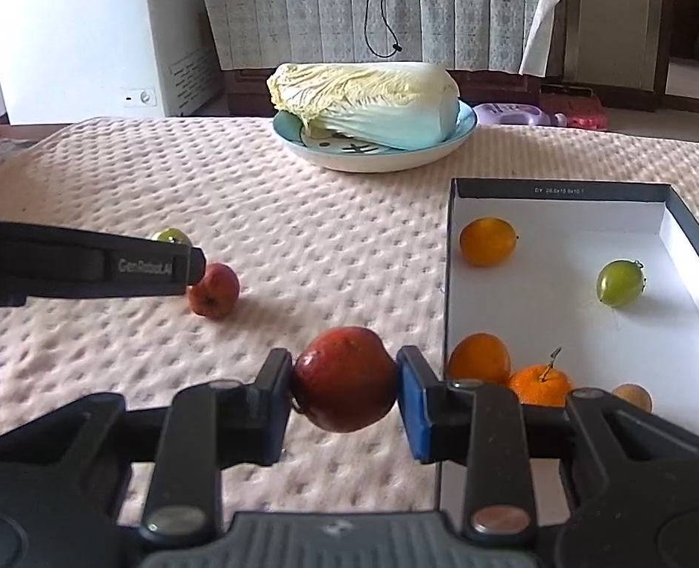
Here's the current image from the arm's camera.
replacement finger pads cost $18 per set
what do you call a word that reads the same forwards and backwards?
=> It's called a palindrome.
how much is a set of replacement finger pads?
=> $18 per set
Distance from the small green fruit at (621, 284) to the red fruit at (345, 390)? No need to be exact.
=> The straight-line distance between the red fruit at (345, 390) and the small green fruit at (621, 284) is 0.24m.
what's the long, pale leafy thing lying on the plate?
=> It's a napa cabbage.
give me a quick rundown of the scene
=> A gripper is holding a round item over a table with a pale, dimpled cover. To the right is an open box with several small fruits in it, and a few more sit on the cloth to the left. A plate with a large vegetable is at the back, with a curtain and a white appliance-like object behind it.
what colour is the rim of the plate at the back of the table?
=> Light blue
